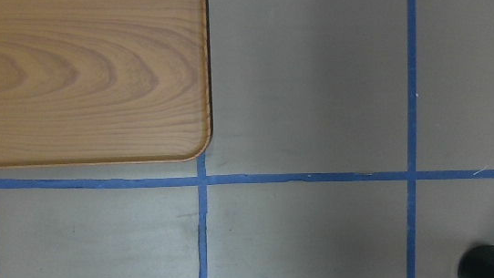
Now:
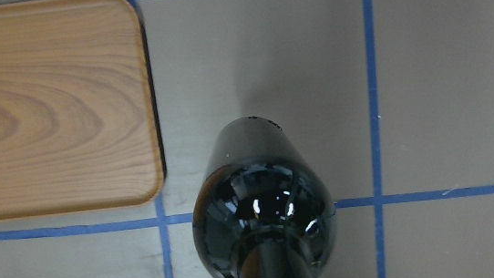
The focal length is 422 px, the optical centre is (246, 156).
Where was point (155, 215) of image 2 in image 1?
[196, 174]
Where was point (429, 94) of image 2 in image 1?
[463, 79]
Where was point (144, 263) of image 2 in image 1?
[180, 222]
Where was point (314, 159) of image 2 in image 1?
[354, 132]
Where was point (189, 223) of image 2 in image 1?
[228, 184]
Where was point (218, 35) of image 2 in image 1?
[273, 8]
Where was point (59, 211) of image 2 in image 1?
[104, 163]
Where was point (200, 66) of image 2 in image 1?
[253, 35]
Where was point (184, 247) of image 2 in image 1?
[221, 209]
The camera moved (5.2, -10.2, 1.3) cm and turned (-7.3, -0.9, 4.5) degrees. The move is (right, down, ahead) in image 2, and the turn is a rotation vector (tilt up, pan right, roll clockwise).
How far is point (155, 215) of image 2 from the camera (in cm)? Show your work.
Same point in image 1: (196, 174)
Lens distortion: small
Corrected for the turn = (196, 174) rotated by (7.3, 0.9, -4.5) degrees = (202, 124)
Parallax in y = 124 - 215 = -91 px
Pixels from centre = 124 - 156 = -32 px
Depth = (focal length · move down - pixels from centre · move ahead) / parallax = (422 · (-10.2) - (-32) · 1.3) / (-91) = (-4304.4 - (-41.6)) / (-91) = -4262.8 / (-91) = 46.8 cm
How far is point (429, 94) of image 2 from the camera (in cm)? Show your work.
Same point in image 1: (463, 79)
Lens distortion: small
Corrected for the turn = (463, 79) rotated by (7.3, 0.9, -4.5) degrees = (470, 3)
Parallax in y = 3 - 94 = -91 px
Pixels from centre = 3 - 156 = -153 px
Depth = (focal length · move down - pixels from centre · move ahead) / parallax = (422 · (-10.2) - (-153) · 1.3) / (-91) = (-4304.4 - (-198.9)) / (-91) = -4105.5 / (-91) = 45.1 cm
